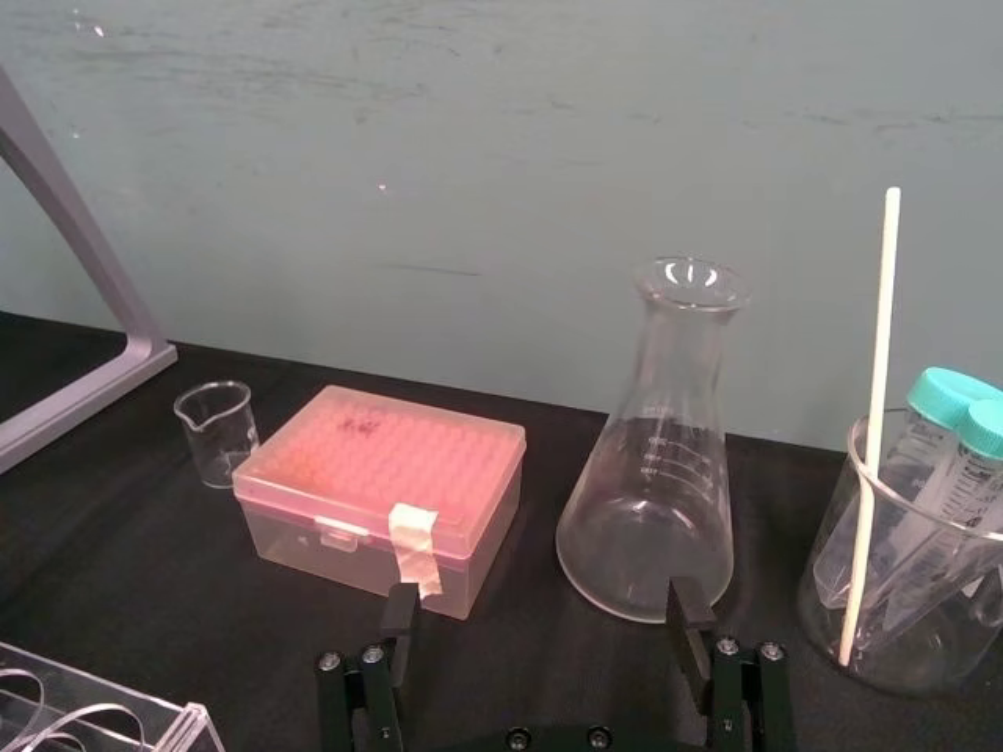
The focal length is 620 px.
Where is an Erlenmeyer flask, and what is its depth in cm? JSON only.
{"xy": [649, 469], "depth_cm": 24.9}
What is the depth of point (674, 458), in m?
0.246
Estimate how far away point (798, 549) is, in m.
0.319
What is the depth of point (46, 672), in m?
0.181
